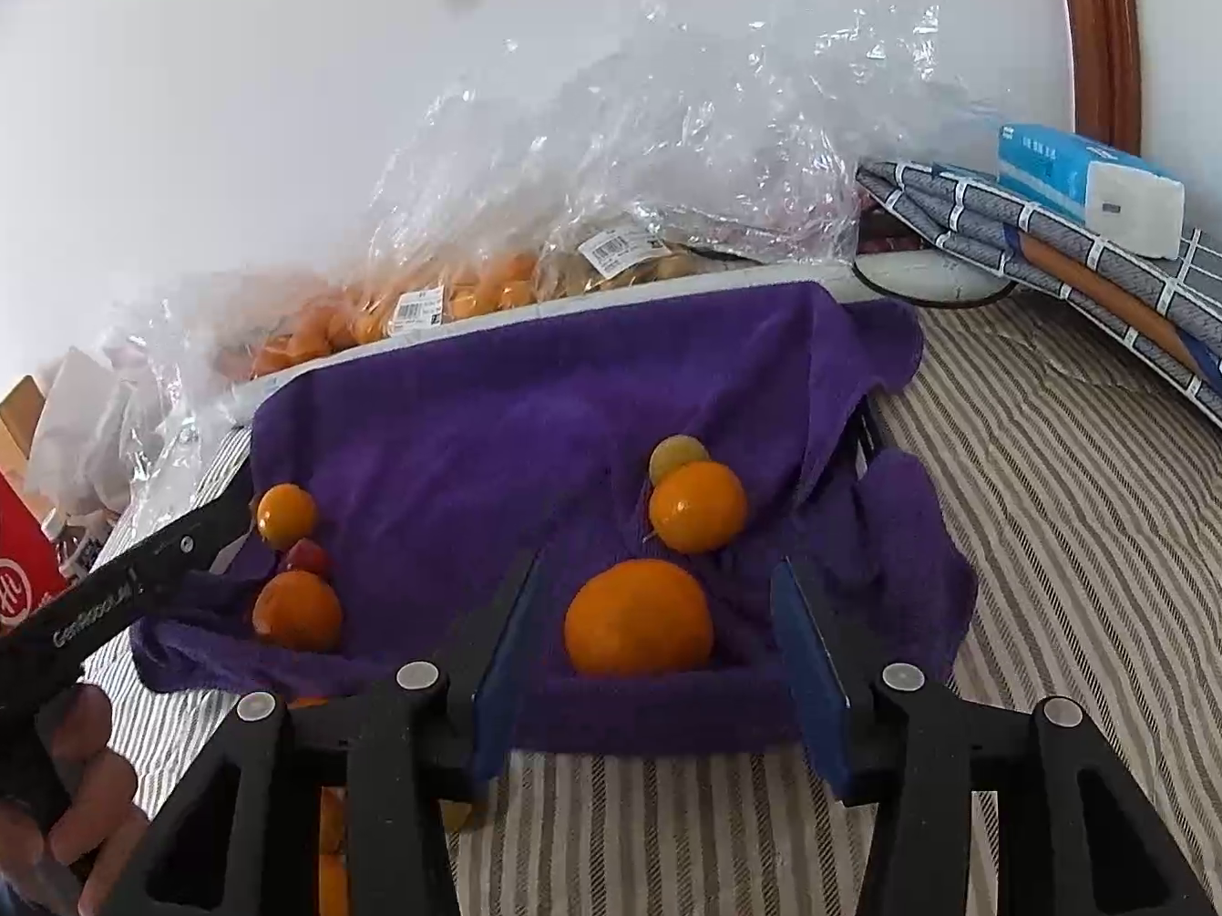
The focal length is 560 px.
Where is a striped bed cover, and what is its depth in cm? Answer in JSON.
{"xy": [752, 889], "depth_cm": 10.8}
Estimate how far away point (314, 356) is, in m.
0.39
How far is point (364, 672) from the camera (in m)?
0.14
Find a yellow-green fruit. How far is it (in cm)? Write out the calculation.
Pixel: (676, 448)
Edges: (648, 469), (700, 442)
Size in pixels = sqrt((700 - 648)^2 + (469 - 442)^2) = 59 px
Real size: about 2.2 cm
Depth = focal length * real size / size in pixels = 560 * 2.2 / 59 = 20.9 cm
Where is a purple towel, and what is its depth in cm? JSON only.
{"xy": [448, 457], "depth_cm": 27.0}
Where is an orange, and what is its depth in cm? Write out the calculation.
Pixel: (641, 617)
Edges: (563, 627), (708, 609)
Size in pixels = sqrt((708 - 563)^2 + (627 - 609)^2) = 146 px
Real size: about 4.1 cm
Depth = focal length * real size / size in pixels = 560 * 4.1 / 146 = 15.7 cm
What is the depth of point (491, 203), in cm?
39.4
